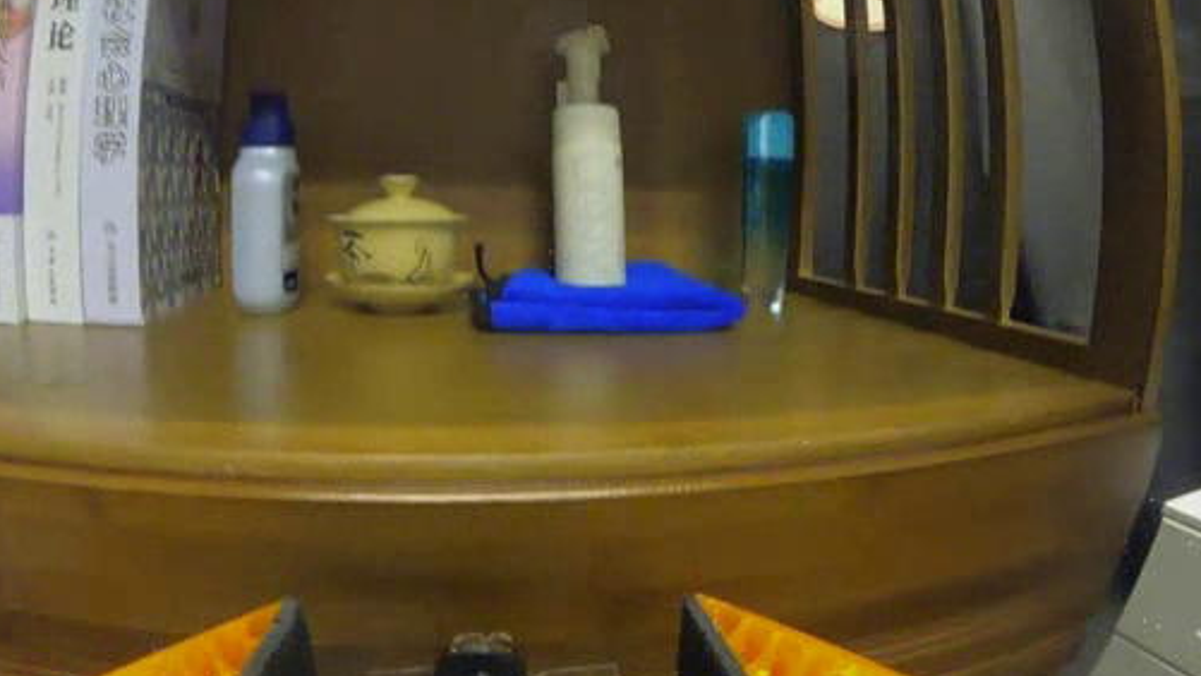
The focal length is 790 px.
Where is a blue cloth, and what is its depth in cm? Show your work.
Pixel: (658, 300)
Endpoints: (490, 297), (741, 297)
Apparent size = 741 − 490 = 251 px
Real size ≈ 12.9 cm
Depth = focal length × real size ÷ apparent size = 790 × 12.9 ÷ 251 = 40.6 cm
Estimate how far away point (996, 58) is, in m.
0.317
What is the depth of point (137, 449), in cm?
20.2
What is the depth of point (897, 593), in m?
0.214
